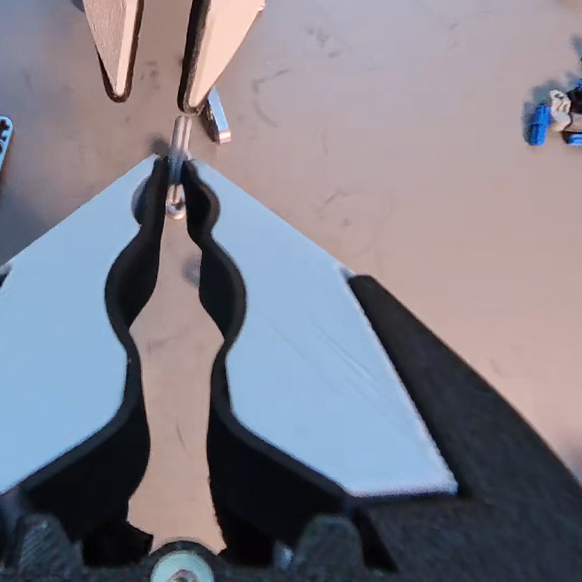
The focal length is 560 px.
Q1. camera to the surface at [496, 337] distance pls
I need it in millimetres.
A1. 227 millimetres.

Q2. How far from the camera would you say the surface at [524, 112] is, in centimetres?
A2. 24.4 centimetres.

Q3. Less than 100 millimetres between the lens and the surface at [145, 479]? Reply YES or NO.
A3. NO.

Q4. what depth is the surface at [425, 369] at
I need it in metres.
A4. 0.086 metres.

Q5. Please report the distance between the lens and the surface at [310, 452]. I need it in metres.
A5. 0.072 metres.

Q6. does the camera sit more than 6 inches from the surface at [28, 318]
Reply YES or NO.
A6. NO.

